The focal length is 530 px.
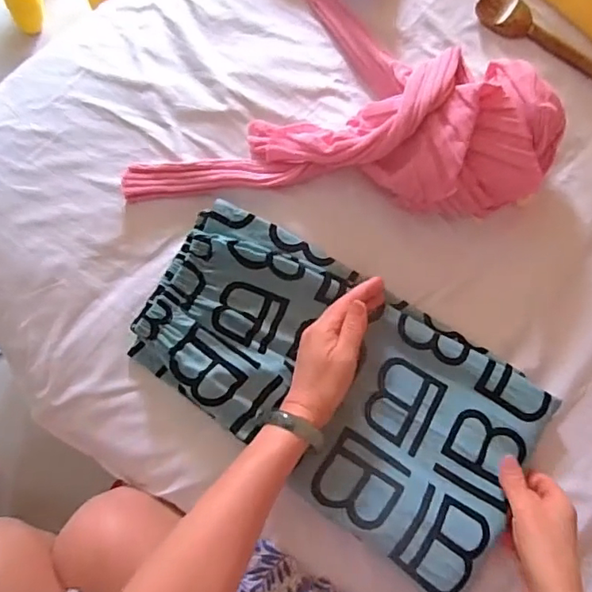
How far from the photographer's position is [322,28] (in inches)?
23.93

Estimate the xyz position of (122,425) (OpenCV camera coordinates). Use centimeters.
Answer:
(-17.3, 13.0, 53.4)

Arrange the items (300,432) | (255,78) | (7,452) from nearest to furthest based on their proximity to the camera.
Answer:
(300,432)
(255,78)
(7,452)

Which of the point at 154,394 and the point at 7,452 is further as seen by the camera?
the point at 7,452

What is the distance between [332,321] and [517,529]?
0.798ft

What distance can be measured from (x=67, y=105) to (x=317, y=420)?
434 mm

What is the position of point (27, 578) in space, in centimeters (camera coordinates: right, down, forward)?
(-23.2, 24.5, 46.2)

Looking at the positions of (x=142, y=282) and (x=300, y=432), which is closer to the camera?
(x=300, y=432)

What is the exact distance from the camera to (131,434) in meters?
0.53

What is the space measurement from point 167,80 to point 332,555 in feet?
1.75

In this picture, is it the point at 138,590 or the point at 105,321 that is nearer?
the point at 138,590

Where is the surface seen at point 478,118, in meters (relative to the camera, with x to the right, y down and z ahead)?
(0.178, -0.172, 0.514)

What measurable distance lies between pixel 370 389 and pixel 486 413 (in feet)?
0.39

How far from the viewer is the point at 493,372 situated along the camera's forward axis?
530mm

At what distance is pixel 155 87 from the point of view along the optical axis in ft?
1.96

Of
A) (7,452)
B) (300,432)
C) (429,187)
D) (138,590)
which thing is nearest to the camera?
(138,590)

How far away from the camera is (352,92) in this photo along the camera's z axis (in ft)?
1.98

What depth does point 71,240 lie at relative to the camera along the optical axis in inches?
22.10

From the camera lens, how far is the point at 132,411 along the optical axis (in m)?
0.54

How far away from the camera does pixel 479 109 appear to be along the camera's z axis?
51.2 cm

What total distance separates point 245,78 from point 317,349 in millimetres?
316

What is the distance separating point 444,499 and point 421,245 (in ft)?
0.83

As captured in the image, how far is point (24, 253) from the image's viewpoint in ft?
1.79
